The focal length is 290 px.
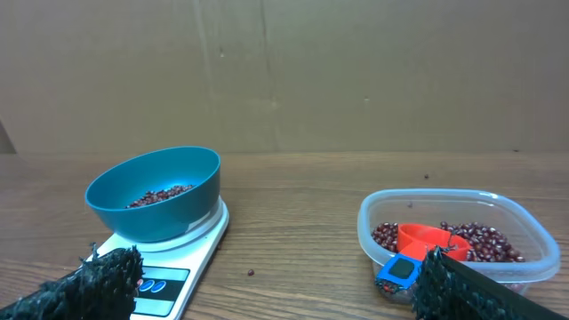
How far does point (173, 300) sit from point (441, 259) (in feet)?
0.94

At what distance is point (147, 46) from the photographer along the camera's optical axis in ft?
2.05

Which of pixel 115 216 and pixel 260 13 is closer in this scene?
pixel 115 216

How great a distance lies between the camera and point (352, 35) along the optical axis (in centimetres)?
52.6

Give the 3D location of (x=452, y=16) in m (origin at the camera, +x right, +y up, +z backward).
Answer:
(0.285, 0.238, -0.479)

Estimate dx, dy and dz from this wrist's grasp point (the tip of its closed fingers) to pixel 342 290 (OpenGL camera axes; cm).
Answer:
(6.4, -10.4, -21.0)

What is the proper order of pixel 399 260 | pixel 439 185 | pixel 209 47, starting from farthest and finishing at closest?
pixel 209 47, pixel 439 185, pixel 399 260

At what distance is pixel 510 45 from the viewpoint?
477 mm

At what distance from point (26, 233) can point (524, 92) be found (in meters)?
0.87

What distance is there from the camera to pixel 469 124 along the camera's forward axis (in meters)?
0.54

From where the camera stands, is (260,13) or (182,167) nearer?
(182,167)

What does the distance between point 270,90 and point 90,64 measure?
0.44m

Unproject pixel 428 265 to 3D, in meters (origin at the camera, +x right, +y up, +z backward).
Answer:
(0.047, -0.034, -0.091)

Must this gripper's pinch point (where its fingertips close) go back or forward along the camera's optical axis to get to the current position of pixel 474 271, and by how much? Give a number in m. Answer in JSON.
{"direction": "back", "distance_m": 0.018}

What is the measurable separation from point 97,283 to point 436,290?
9.5 centimetres

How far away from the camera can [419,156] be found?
565mm

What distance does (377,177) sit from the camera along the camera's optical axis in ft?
1.67

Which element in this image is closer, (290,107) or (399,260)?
(399,260)

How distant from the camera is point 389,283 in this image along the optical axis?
7.67 inches

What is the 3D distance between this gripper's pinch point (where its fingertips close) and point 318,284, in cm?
24.6

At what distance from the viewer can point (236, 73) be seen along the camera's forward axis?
607mm

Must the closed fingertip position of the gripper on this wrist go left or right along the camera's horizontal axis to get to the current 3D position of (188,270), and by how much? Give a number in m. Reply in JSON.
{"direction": "left", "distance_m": 0.106}

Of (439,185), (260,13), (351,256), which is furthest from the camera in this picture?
(260,13)

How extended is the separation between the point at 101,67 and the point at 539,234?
824mm

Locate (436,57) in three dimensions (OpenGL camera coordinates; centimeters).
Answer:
(27.4, 18.1, -51.0)

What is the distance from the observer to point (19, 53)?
70.9cm

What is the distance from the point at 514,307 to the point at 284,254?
318mm
